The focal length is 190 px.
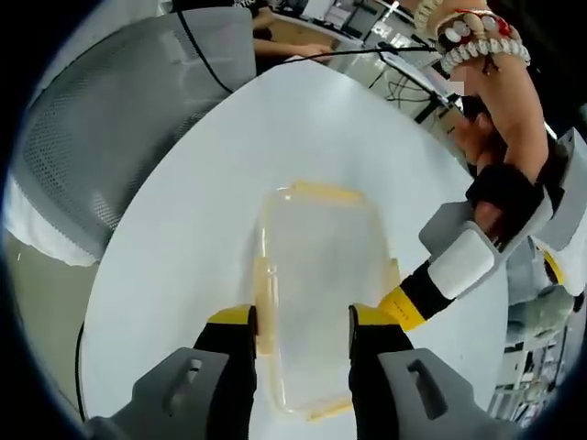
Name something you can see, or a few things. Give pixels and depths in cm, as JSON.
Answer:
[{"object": "container", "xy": [321, 293], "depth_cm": 19.4}]

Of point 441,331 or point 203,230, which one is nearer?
point 203,230

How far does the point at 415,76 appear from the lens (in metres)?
0.406

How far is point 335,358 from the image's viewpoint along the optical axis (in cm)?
16.8

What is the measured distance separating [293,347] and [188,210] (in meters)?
0.175

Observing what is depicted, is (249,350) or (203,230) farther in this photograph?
(203,230)

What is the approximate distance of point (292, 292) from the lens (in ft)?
0.605

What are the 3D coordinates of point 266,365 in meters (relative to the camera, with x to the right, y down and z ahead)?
(-0.032, 0.134, 0.146)

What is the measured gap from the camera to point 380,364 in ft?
0.171

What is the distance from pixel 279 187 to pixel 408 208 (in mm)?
227

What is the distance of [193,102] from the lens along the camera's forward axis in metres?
0.232

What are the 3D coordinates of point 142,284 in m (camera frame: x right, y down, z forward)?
(-0.151, 0.059, 0.134)

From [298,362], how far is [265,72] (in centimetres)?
52.3

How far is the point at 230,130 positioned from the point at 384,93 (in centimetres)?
94.9

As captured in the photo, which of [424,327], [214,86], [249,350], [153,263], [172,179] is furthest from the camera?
[214,86]

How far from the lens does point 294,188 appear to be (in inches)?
9.24

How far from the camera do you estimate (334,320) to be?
0.186 meters

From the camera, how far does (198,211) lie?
0.183 metres
